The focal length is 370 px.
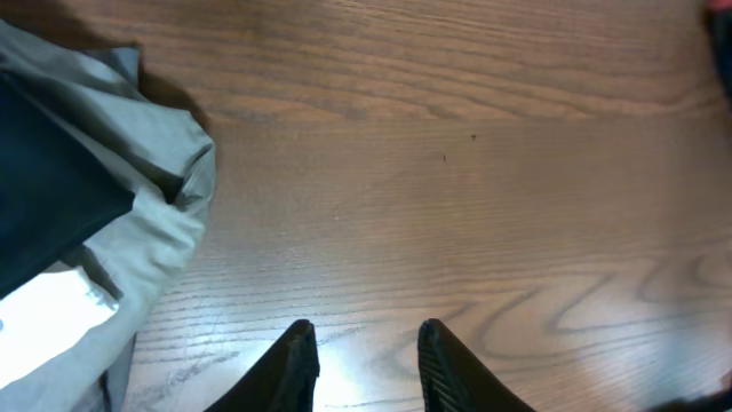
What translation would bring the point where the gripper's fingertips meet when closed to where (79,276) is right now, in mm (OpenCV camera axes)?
(-149, 3, 95)

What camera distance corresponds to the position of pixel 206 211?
23.7 cm

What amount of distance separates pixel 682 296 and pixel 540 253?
9.80 inches

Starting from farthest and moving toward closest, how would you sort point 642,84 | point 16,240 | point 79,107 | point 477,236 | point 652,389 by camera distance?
point 652,389 > point 642,84 > point 477,236 > point 79,107 > point 16,240

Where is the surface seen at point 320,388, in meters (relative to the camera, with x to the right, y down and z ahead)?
(-0.041, 0.158, 0.322)

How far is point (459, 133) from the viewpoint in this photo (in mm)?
352

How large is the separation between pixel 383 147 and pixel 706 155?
45.0 cm

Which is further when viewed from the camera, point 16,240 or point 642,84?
point 642,84

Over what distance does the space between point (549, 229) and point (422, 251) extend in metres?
0.153

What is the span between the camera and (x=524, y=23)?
1.210 ft

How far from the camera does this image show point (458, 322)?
14.36 inches

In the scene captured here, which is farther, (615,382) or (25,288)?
(615,382)

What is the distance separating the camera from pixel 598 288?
1.399 feet

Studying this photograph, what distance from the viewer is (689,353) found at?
48.9 centimetres

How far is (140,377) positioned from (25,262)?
0.483ft

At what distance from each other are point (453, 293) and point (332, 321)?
122 millimetres

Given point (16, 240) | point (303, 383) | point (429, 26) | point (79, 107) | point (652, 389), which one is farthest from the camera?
point (652, 389)

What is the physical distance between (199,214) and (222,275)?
0.078m

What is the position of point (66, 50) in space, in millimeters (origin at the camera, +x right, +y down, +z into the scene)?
(-176, -91, 214)

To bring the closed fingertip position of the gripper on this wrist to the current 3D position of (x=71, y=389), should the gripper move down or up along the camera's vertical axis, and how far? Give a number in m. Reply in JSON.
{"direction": "down", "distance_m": 0.071}

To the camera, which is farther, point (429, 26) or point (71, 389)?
point (429, 26)

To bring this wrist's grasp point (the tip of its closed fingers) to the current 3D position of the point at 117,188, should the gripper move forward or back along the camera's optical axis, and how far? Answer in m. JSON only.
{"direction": "forward", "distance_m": 0.091}

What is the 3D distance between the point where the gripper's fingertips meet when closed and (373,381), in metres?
0.273

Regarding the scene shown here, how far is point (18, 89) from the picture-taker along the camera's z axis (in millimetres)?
165

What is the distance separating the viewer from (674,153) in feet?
1.495

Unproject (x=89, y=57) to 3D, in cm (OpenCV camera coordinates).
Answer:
(-16.4, -8.8, 21.6)

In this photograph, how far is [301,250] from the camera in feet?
1.014
